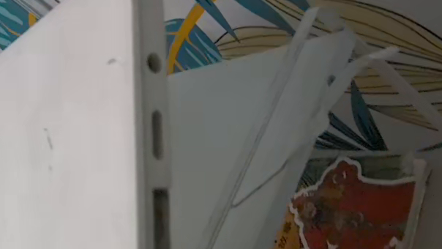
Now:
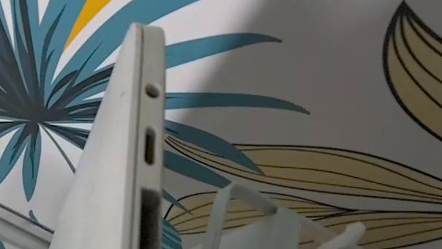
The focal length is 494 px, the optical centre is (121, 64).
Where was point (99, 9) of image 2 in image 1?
out of view
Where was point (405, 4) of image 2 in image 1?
out of view
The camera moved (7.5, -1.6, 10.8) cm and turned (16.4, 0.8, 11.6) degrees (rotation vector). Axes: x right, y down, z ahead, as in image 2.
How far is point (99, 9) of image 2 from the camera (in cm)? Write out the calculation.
Match in image 1: out of view, so can't triangulate
Depth by eye ≈ 29.3 cm
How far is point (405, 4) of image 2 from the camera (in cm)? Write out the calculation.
Match in image 1: out of view, so can't triangulate
Depth by eye ≈ 21.3 cm
